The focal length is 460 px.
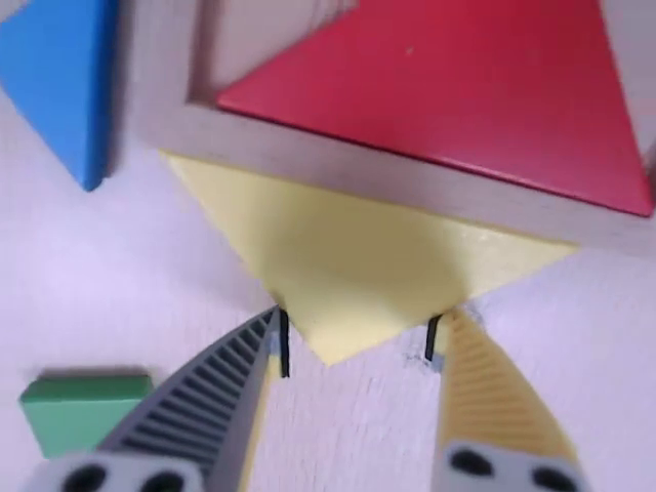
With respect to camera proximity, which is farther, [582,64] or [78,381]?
[78,381]

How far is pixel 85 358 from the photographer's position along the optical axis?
13.9cm

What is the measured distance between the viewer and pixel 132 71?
0.336ft

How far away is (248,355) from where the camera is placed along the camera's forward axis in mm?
103

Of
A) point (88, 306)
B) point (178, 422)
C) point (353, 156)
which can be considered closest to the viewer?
point (178, 422)

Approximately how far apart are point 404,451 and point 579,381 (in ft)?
0.190

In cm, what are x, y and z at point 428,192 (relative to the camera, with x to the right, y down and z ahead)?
(2.6, -1.1, 10.9)

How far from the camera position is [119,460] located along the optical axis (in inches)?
2.81

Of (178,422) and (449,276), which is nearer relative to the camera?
(178,422)

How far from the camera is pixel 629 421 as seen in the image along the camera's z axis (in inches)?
5.60

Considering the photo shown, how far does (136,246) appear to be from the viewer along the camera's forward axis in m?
0.122

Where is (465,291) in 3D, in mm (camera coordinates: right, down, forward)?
(39, 13, 121)

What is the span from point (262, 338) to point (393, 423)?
0.211 feet

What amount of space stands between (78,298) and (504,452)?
11.1cm

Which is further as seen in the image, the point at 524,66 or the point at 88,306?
the point at 88,306

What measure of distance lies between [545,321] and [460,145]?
0.058 metres

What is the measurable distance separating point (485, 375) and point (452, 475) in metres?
0.031

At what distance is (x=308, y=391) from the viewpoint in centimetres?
14.3

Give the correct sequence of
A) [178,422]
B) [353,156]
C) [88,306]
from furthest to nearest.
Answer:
[88,306] → [353,156] → [178,422]

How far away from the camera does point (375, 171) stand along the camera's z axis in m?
0.107

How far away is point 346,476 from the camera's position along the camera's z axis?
0.158 metres

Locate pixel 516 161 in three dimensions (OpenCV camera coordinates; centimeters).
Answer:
(4.4, -1.8, 10.4)

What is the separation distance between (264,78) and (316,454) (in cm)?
11.9
